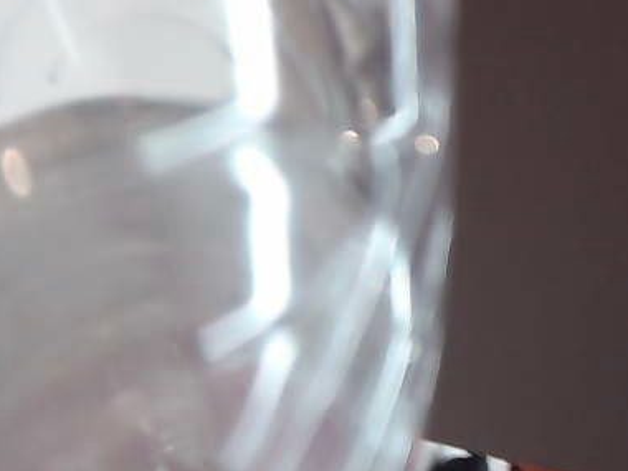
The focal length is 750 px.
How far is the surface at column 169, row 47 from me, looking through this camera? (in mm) It's roughly 338 mm from the lens.
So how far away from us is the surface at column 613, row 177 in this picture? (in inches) The camera is 18 in from the surface at column 613, row 177.
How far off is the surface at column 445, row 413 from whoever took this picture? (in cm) Maybe 58 cm.
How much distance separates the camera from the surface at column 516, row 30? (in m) Close to 0.45 m.
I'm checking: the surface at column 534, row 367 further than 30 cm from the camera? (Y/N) Y
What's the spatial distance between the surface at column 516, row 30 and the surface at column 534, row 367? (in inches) Straight line: 9 in.
